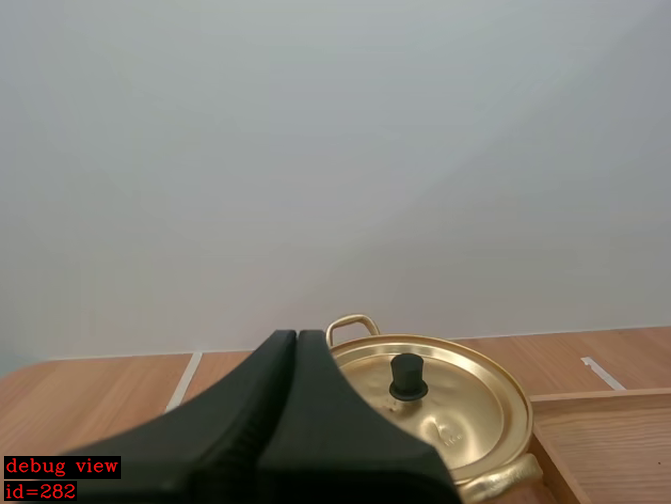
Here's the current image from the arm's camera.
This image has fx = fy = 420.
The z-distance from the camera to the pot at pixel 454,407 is 284 millimetres.
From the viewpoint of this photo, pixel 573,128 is 435 millimetres away.
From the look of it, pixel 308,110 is 419 millimetres from the camera.
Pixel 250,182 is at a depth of 442 millimetres.
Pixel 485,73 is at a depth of 413 millimetres.
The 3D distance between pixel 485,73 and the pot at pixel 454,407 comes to 324 millimetres.
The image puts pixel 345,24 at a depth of 393 millimetres.
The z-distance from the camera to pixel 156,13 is 383 millimetres.
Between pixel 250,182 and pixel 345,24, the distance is 182 millimetres.
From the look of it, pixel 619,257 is 489 millimetres from the camera.
